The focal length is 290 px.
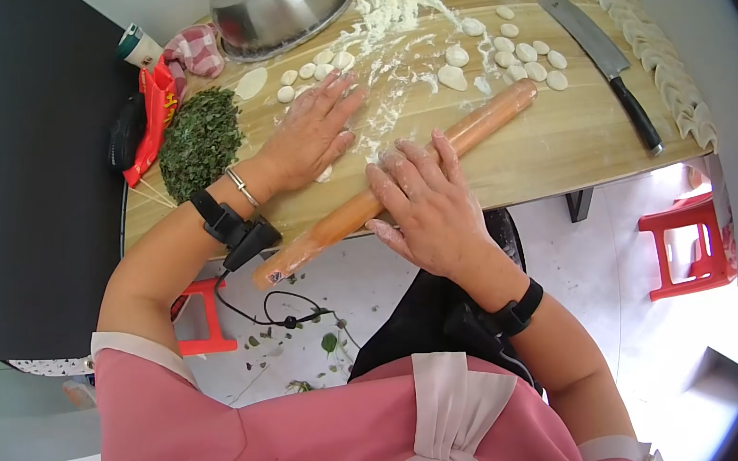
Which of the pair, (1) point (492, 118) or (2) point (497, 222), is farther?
(2) point (497, 222)

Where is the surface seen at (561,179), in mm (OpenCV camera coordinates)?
(220, -53, 274)

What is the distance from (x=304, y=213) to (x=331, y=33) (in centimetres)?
28.9

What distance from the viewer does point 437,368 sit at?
0.838 ft

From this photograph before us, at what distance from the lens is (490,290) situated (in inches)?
10.48

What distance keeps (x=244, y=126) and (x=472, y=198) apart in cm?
33.5

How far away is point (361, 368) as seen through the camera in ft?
1.586

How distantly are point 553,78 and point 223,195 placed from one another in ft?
1.375

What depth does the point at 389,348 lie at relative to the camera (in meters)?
0.473

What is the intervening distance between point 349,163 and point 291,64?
0.209 m

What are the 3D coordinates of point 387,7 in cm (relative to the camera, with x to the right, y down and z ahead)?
(3.7, -34.2, 35.3)

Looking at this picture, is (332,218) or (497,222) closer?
(332,218)

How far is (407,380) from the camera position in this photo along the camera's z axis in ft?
0.850

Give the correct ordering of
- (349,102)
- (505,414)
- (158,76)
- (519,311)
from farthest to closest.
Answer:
(158,76) > (349,102) > (519,311) > (505,414)

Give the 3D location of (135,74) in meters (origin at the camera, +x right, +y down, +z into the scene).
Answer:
(-0.494, -0.331, 0.404)

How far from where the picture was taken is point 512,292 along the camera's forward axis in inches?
10.26

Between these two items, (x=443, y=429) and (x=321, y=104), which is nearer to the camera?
(x=443, y=429)

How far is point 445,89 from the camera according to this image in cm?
32.1

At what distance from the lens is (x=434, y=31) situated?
13.19 inches

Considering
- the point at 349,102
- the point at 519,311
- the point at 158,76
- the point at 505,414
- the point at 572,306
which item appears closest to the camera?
the point at 505,414

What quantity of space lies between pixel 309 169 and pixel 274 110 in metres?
0.138

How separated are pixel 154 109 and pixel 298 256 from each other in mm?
389

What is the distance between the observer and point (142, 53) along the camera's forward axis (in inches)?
15.80
